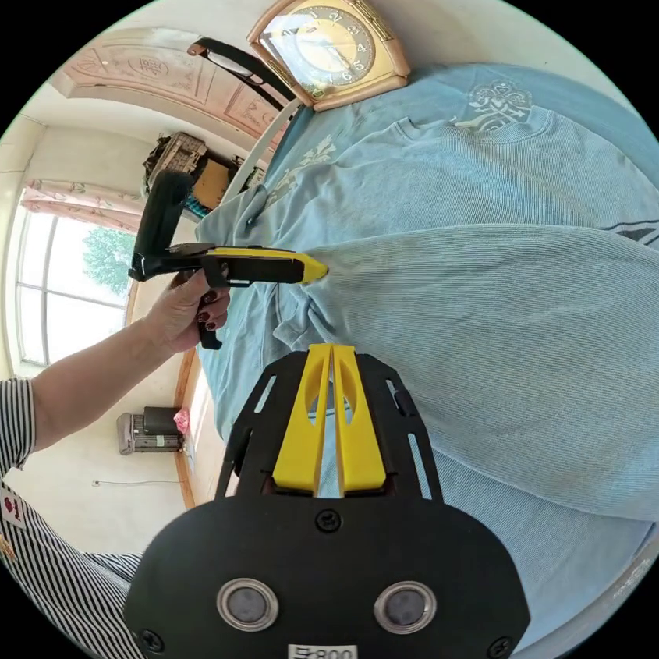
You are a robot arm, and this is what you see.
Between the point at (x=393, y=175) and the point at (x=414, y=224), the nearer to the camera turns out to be the point at (x=414, y=224).
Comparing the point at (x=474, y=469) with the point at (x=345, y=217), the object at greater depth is the point at (x=345, y=217).
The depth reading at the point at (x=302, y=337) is 262 millimeters.
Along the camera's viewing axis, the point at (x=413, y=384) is 171 millimeters out.
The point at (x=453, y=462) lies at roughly 136 millimeters from the camera.
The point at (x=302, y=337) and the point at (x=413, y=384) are 143 millimeters apart.
